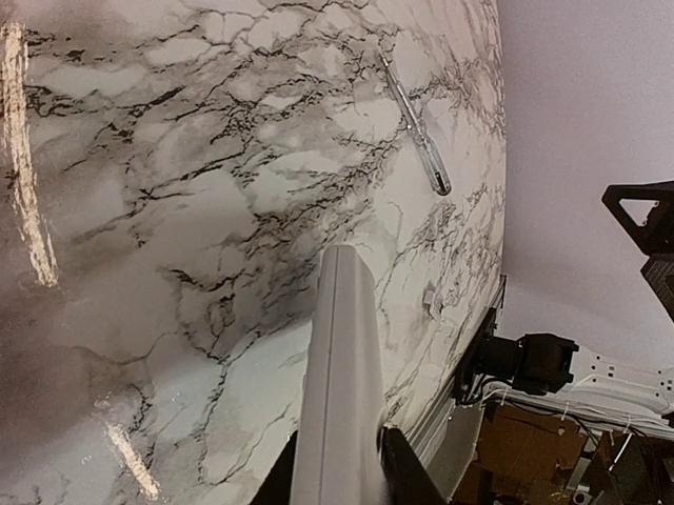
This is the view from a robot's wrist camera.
Question: The spot at (502,152) — depth (centimeters)? Answer in a sentence.
Answer: The spot at (502,152) is at a depth of 52.2 cm.

Question: What's the range from the camera to the spot at (295,364) (centimeters)? Answer in a sentence.
Answer: The distance from the camera to the spot at (295,364) is 16.5 cm.

Question: Which one is more in the foreground, the spot at (622,399) or the spot at (222,256)? Answer in a sentence.
Answer: Of the spot at (622,399) and the spot at (222,256), the one in front from the camera's view is the spot at (222,256).

Question: What's the as-the-crow-flies distance from the spot at (264,15) to the spot at (502,152) (centimeters)? Answer in a sentence.
Answer: The straight-line distance between the spot at (264,15) and the spot at (502,152) is 50.5 cm.

Question: Let me know whether the spot at (264,15) is farther from the camera than 6 cm.
Answer: yes

Question: Judging by depth only, is the spot at (597,453) nearer to the viewer than the spot at (162,83)?
Answer: no

